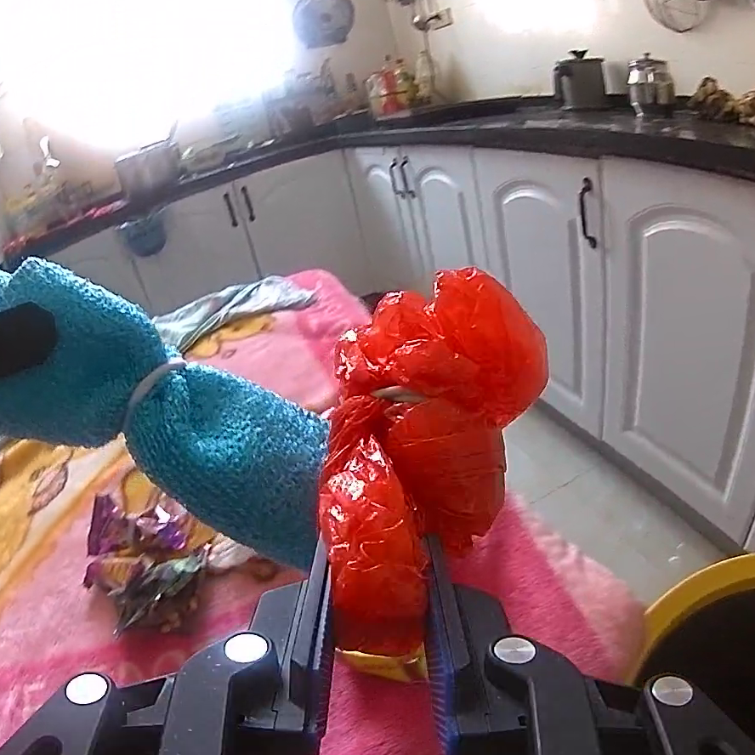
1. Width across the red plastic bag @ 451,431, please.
5 cm
